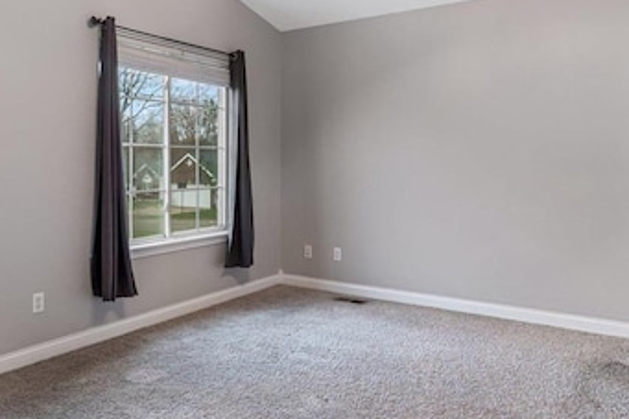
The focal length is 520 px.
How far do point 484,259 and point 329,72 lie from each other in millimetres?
2087

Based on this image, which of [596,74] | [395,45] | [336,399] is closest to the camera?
[336,399]

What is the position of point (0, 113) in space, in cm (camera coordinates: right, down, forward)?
(-176, -54, 279)

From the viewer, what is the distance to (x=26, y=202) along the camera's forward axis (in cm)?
295

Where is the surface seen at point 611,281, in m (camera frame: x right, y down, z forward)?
(2.03, 0.48, 3.79)

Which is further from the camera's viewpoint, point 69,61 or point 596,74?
point 596,74

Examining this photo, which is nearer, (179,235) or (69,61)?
(69,61)

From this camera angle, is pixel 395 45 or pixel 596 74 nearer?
pixel 596 74

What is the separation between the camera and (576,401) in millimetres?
2776

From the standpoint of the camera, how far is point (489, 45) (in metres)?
4.02

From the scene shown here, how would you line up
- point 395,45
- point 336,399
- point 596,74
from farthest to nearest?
1. point 395,45
2. point 596,74
3. point 336,399

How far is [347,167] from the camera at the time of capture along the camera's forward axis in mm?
4720

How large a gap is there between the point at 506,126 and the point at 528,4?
908 mm

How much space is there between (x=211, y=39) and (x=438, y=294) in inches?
110

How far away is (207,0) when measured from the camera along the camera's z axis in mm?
4089

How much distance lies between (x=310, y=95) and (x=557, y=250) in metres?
2.43

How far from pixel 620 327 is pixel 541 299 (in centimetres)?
51

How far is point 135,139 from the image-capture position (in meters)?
3.73

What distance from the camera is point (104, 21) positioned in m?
3.22

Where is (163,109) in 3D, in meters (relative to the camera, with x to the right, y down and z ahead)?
(-1.18, -0.78, 3.93)

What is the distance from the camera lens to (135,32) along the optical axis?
3468mm

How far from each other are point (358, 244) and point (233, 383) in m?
2.13

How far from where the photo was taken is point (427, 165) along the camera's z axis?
14.3ft
